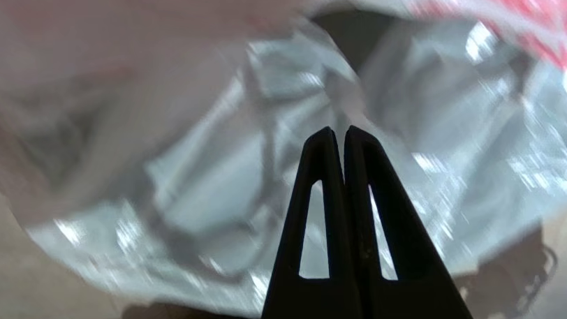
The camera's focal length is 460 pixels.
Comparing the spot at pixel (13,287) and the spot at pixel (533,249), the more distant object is the spot at pixel (533,249).
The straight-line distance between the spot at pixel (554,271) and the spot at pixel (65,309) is 76.3 cm.
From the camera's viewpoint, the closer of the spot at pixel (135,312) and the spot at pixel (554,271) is the spot at pixel (135,312).
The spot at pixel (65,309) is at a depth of 60.8 cm.
